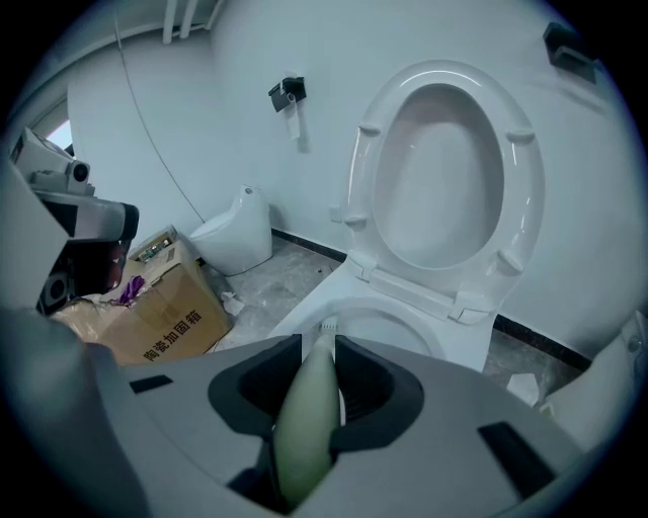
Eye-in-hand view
> Let me know whether pixel (313, 184) is farther from the camera than 400 mm.
Yes
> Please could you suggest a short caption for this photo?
A robotic gripper reaches towards an open white toilet in a bathroom.
> Can you see whether the spot at (405, 330) or pixel (297, 240) is farther from the camera?
Farther: pixel (297, 240)
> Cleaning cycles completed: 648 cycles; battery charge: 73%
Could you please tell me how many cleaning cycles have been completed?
648 cleaning cycles have been completed.
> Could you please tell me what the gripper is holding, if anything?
The gripper appears to be holding a brush-like tool with a pale green handle.
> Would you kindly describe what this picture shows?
A wide-angle view from a gripper shows a bathroom with a white toilet whose lid is raised, a cardboard box on the grey tiled floor, and white walls with dark fixtures.
